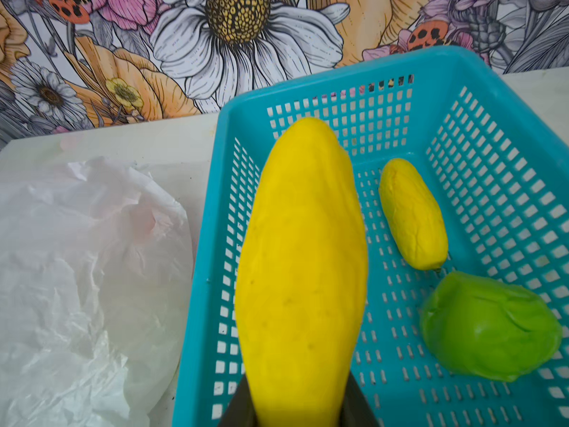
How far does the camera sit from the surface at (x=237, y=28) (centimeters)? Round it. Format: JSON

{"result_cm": 39}

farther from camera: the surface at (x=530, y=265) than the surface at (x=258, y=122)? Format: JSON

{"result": false}

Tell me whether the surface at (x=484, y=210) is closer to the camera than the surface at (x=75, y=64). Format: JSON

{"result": true}

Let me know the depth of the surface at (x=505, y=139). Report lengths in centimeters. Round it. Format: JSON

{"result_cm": 18}

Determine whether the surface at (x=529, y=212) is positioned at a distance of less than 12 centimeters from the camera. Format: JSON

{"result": false}

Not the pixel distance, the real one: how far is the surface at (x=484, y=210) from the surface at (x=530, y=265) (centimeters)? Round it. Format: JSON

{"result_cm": 6}

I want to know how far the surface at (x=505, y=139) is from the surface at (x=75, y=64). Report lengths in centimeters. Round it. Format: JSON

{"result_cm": 65}

